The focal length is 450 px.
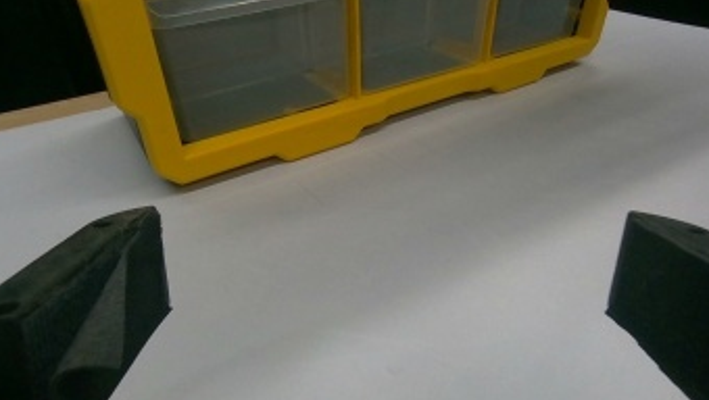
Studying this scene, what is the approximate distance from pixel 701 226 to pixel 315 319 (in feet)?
0.662

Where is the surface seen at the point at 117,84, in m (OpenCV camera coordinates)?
(-0.114, -0.056, 0.214)

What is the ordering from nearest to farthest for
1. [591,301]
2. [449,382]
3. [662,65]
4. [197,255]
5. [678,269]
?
1. [678,269]
2. [449,382]
3. [591,301]
4. [197,255]
5. [662,65]

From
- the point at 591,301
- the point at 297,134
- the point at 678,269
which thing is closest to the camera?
the point at 678,269

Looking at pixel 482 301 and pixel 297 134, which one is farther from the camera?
pixel 297 134

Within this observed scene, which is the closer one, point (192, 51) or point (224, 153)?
point (192, 51)

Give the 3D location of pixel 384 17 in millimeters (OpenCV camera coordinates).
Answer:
(19, -117, 291)

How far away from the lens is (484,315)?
0.187 m

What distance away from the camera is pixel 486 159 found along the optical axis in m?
0.292

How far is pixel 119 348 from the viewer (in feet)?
0.249

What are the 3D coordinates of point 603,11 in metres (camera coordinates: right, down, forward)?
(0.220, -0.167, 0.404)

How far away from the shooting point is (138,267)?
82 mm

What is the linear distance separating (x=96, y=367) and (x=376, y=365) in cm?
11.5

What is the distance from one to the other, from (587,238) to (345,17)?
18.4 cm

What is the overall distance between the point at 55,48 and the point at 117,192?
130.7 centimetres

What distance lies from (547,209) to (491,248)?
50 mm

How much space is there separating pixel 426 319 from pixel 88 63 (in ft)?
4.845

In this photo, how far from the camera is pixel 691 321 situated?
7.4cm

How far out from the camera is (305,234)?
0.763 ft

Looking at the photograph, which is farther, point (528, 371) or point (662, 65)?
point (662, 65)

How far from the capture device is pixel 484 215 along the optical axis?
24.3 centimetres

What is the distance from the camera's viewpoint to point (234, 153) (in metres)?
0.266

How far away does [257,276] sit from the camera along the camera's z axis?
20.7cm
